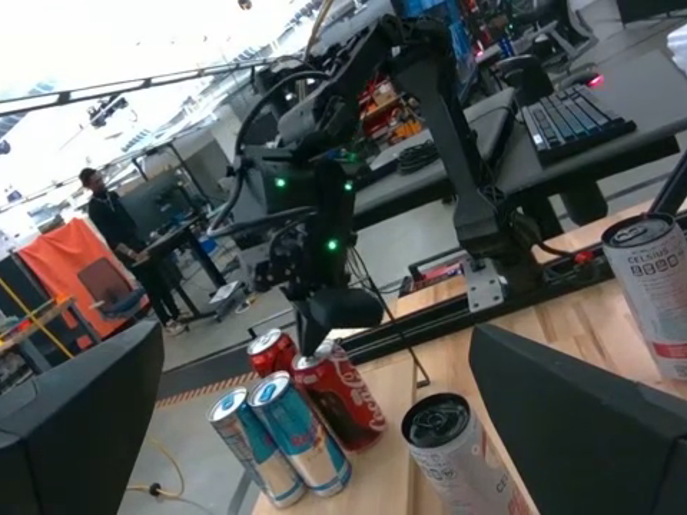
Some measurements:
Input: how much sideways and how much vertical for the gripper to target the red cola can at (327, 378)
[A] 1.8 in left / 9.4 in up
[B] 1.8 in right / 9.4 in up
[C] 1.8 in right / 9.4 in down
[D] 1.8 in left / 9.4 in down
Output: C
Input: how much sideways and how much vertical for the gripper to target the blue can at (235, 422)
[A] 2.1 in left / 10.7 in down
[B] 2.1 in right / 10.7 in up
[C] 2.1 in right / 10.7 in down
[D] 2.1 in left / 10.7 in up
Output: A
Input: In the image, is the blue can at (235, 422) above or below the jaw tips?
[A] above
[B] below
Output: B
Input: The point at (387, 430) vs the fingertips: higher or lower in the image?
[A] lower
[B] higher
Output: A
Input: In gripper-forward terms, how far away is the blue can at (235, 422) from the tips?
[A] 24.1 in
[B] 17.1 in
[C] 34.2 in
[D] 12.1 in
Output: D
